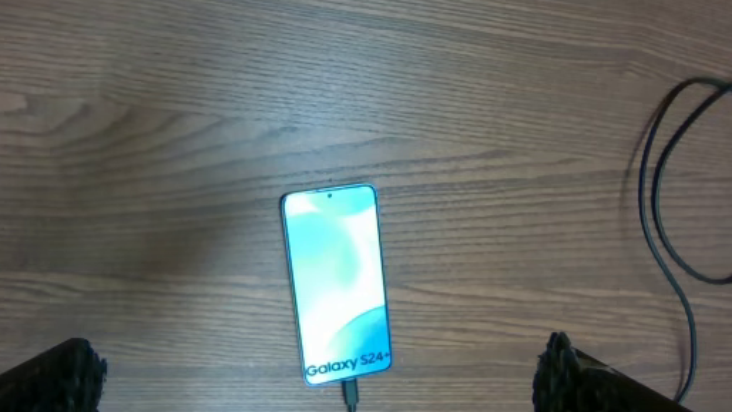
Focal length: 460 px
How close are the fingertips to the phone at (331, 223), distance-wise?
0.267 meters

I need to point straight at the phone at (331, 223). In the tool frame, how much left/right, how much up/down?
right by 0.006 meters, then down by 0.102 meters

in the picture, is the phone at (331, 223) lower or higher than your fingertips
higher

